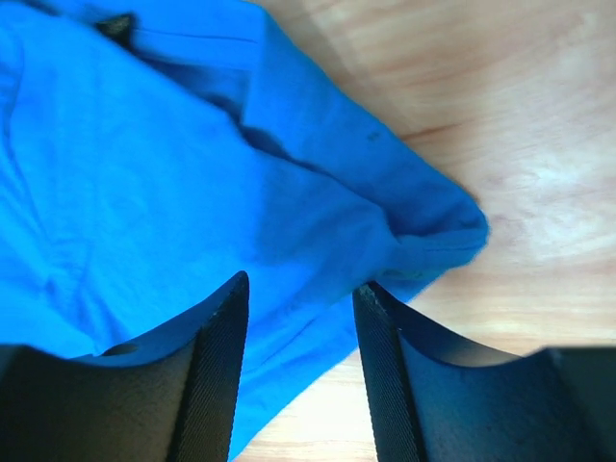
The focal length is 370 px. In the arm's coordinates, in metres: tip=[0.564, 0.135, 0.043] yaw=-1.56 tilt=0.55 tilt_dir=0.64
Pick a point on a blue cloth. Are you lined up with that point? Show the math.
Blue cloth: at (195, 159)
Spot straight below the gripper: (310, 267)
Error right in the image: about -0.051 m
Error up in the image: about 0.043 m
Image right, in the arm's axes = (cos(yaw), sin(yaw)) = (cos(-1.56), sin(-1.56)) = (0.011, -1.000)
Image up, in the arm's axes = (-sin(yaw), cos(yaw)) = (1.000, 0.011)
Move = error right * image right + error up * image up = -0.051 * (0.011, -1.000) + 0.043 * (1.000, 0.011) = (0.042, 0.051) m
New position = tip + move = (0.564, 0.135) + (0.042, 0.051) = (0.606, 0.186) m
Distance to move = sqrt(0.042^2 + 0.051^2) = 0.066 m
Lined up (within 0.02 m)? 0.066 >= 0.02, so no
